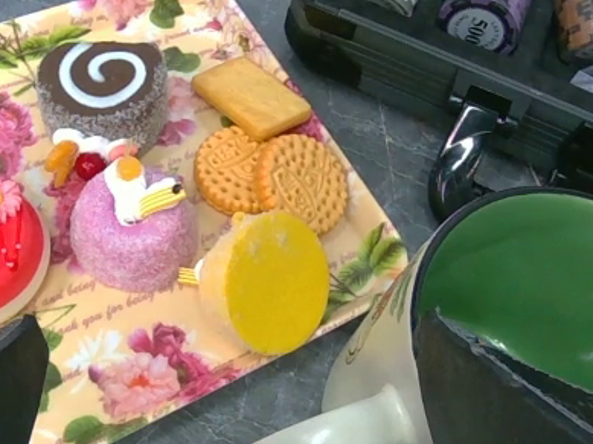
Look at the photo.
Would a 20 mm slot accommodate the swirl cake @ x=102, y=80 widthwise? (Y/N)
N
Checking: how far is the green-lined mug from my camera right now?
236 mm
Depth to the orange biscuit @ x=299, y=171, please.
296 mm
